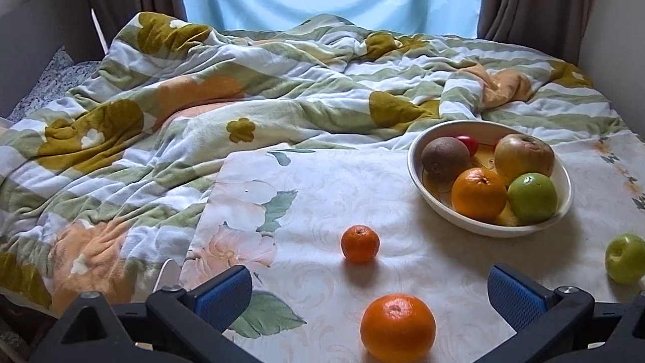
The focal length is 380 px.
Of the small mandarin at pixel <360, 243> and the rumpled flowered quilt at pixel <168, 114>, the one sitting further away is the rumpled flowered quilt.
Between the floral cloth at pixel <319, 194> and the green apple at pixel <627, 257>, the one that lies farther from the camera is the floral cloth.
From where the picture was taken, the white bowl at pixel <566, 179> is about 40.2 cm away.
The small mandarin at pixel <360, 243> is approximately 3.6 cm in width.
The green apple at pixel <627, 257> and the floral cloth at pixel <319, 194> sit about 33.9 cm from each other.
